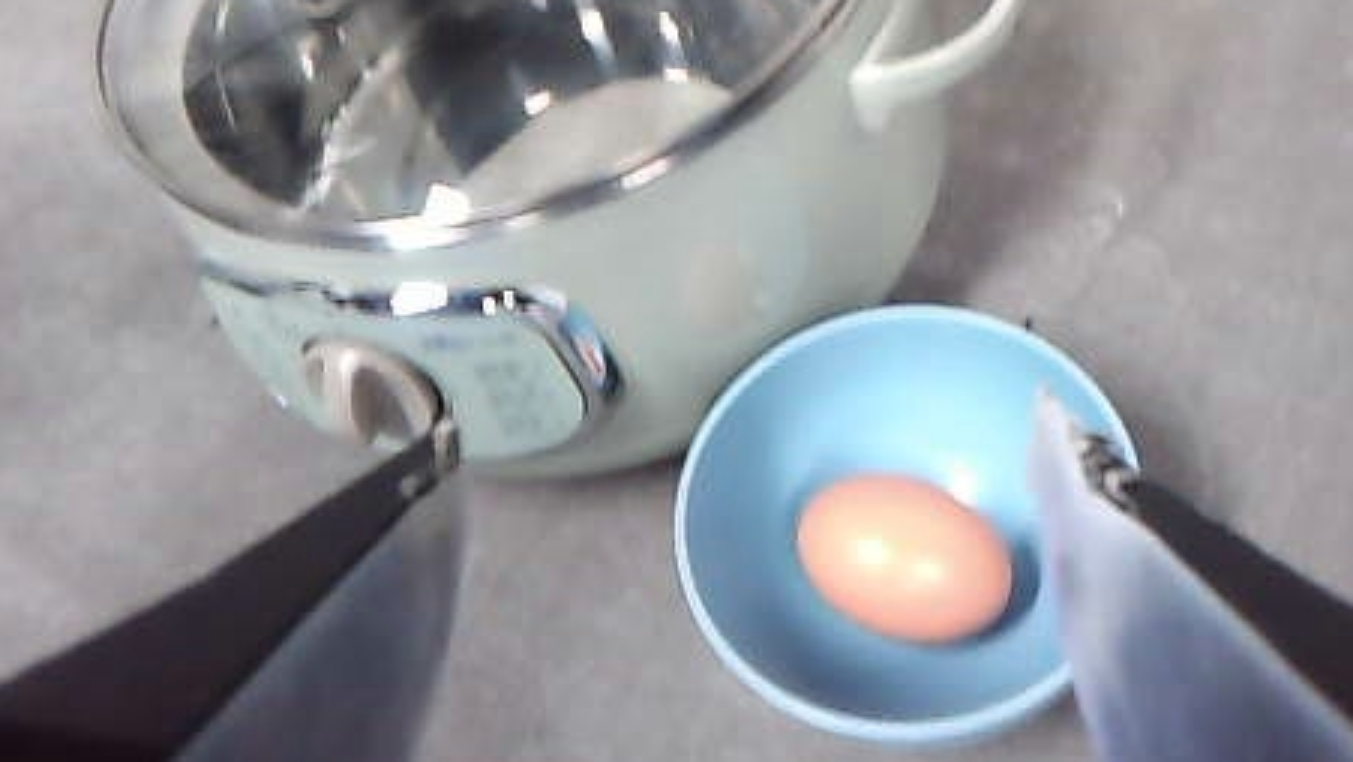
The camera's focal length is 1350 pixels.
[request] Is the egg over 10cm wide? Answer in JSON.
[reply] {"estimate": false}
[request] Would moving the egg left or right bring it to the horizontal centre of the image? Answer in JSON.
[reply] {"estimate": "left"}
